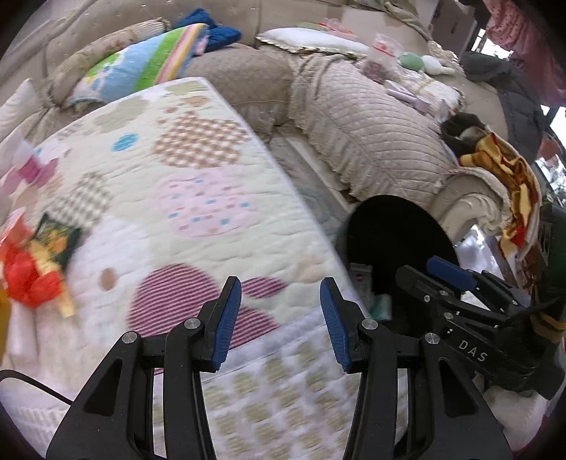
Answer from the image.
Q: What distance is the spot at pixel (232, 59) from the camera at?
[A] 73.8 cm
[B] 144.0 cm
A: A
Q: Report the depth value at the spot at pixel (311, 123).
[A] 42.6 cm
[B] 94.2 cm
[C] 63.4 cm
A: B
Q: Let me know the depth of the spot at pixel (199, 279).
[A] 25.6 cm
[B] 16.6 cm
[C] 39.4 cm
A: B
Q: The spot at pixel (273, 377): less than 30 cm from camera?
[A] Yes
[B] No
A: A
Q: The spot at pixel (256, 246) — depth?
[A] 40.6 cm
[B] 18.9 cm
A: B
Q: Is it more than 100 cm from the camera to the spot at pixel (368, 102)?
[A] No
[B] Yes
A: A
